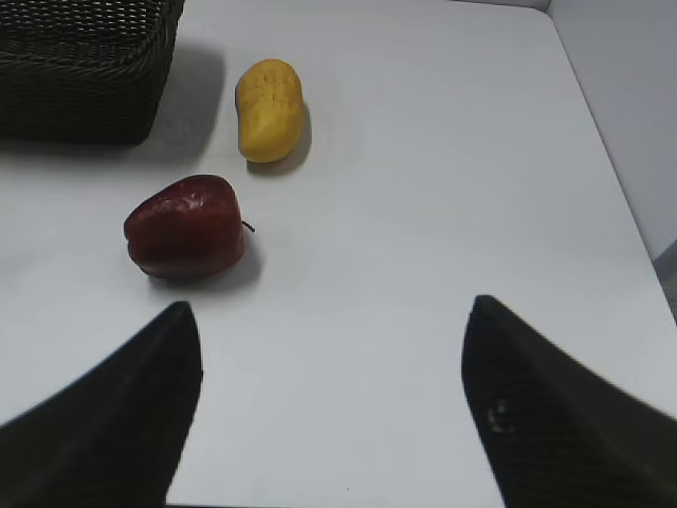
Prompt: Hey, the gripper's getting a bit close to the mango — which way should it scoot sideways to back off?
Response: Right

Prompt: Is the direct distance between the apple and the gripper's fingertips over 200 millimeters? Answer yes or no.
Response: Yes

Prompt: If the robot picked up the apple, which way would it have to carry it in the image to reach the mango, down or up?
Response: Up

